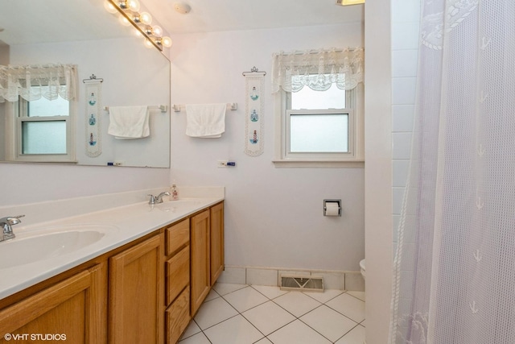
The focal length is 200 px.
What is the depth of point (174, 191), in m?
1.901
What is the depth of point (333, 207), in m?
1.834
